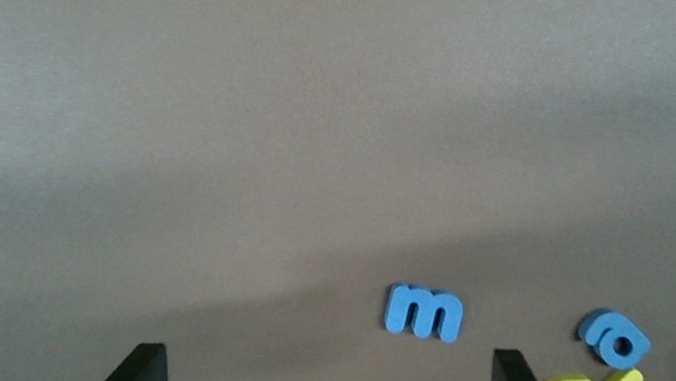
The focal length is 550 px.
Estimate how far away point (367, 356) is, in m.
0.28
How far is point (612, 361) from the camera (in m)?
0.28
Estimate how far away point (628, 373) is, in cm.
28.1
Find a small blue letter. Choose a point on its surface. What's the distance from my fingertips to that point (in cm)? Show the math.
Where the fingertips would meet: at (330, 374), depth ≈ 16.4 cm
Small blue letter: at (435, 310), depth ≈ 26.9 cm
Ahead = object depth - fingertip depth = 26.9 - 16.4 = 10.5 cm
Right of the fingertips ≈ 4.5 cm
Down from the fingertips ≈ 0.8 cm
Total distance = √(ahead² + right² + down²) = √(10.5² + 4.5² + 0.8²) = 11.5 cm
